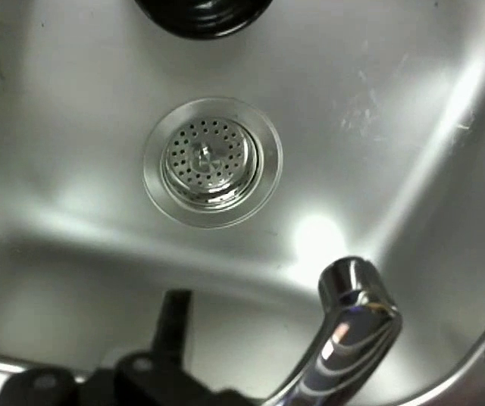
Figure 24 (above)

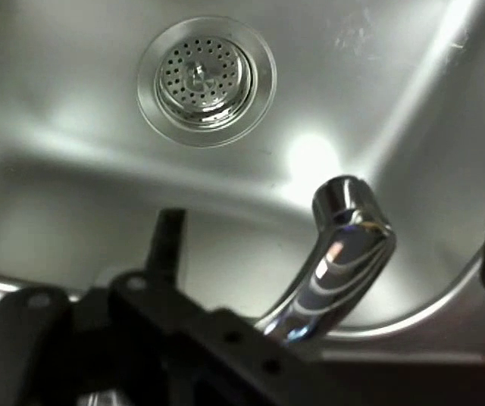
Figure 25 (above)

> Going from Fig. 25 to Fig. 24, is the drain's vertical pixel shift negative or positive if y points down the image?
positive
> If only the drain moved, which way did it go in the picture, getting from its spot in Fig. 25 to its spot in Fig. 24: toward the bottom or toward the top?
toward the bottom
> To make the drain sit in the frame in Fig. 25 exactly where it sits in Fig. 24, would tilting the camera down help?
no
